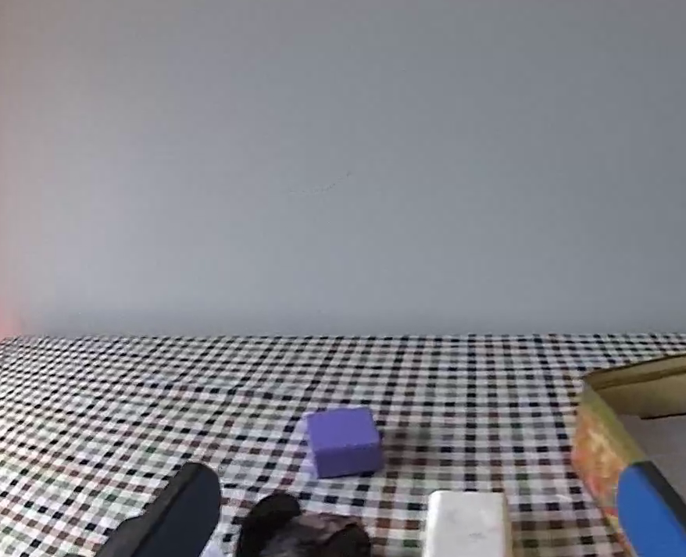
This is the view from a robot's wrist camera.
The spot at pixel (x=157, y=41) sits 38.6 centimeters from the camera.
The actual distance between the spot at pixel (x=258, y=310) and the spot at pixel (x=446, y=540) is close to 31.1 centimeters.
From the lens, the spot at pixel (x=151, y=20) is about 38.0 centimeters away.
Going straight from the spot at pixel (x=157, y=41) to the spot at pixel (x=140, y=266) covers 22.1 centimeters.
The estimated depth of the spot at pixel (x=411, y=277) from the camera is 41.2 centimeters.
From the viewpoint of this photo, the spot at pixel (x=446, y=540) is 17.3 centimeters away.
